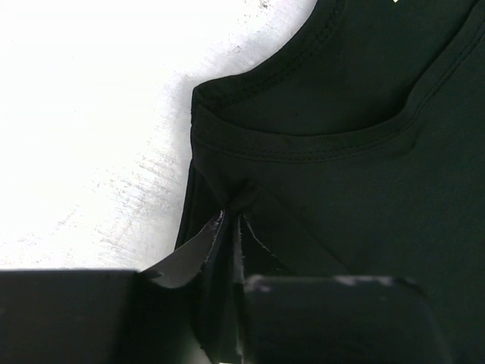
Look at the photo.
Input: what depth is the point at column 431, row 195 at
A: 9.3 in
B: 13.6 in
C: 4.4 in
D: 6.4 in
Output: D
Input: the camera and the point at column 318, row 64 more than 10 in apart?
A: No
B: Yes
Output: A
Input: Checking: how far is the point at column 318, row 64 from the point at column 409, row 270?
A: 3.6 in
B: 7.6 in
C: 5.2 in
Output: C
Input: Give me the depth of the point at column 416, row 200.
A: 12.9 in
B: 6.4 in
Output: B
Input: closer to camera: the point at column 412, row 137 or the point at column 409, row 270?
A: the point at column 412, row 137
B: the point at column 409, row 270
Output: A
